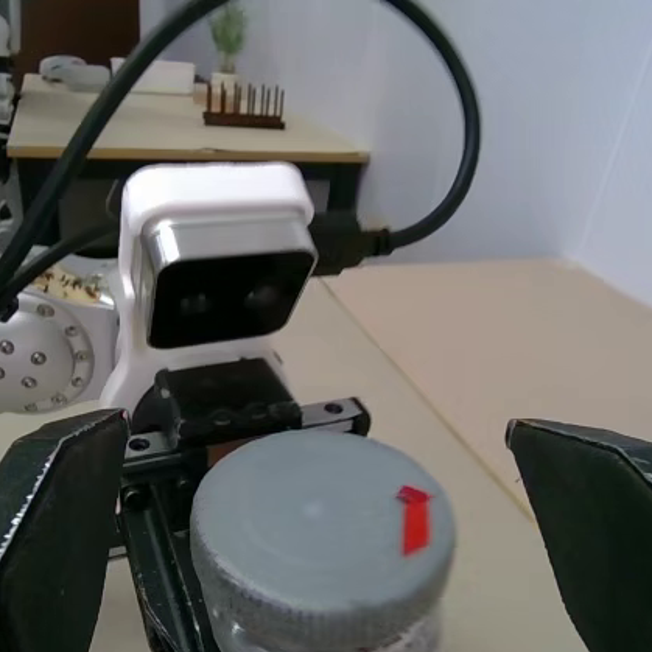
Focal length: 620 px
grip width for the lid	4.2 cm
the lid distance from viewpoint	9.9 cm
